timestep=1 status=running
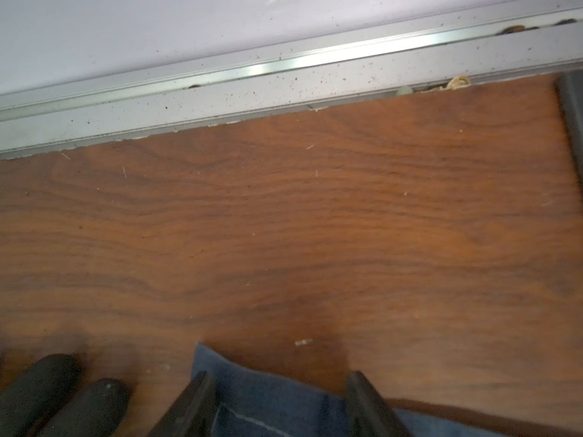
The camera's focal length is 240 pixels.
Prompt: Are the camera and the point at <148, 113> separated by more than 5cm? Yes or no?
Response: yes

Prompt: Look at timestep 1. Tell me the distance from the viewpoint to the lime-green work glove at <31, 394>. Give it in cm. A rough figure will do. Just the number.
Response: 9

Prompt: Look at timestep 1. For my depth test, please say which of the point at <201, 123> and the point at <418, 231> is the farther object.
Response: point at <201, 123>

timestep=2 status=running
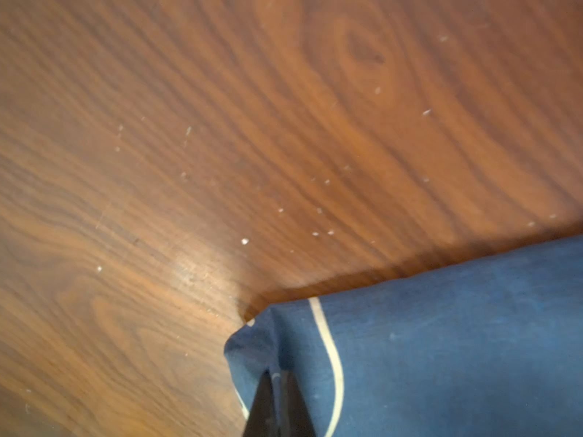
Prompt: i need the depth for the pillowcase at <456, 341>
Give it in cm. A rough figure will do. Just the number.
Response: 13

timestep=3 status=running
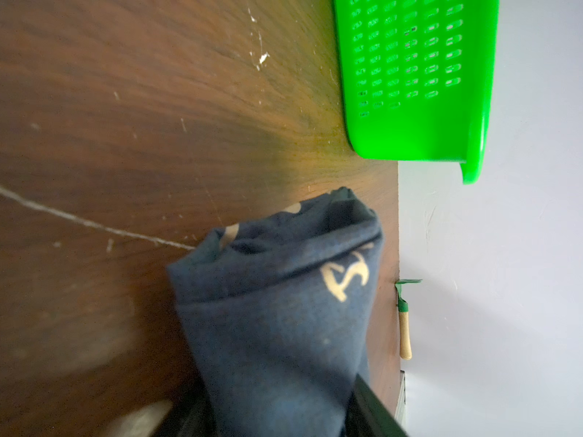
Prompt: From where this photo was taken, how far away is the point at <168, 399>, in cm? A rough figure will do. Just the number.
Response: 8

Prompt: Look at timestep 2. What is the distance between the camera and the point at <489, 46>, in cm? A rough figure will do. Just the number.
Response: 12

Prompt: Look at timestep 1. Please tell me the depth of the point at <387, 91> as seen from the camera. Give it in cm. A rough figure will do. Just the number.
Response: 13

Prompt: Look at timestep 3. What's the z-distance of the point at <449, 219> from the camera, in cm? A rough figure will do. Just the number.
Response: 52

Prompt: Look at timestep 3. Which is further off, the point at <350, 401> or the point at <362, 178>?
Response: point at <362, 178>

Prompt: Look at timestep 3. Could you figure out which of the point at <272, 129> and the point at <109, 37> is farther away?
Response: point at <272, 129>

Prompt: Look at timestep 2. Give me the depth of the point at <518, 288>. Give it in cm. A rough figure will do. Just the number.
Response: 13

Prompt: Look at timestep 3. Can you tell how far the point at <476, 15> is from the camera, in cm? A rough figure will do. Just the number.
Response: 17

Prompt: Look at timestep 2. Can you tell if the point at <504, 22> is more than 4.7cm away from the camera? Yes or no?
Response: yes

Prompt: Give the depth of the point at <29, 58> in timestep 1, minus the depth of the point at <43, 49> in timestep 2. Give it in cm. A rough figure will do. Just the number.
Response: 2

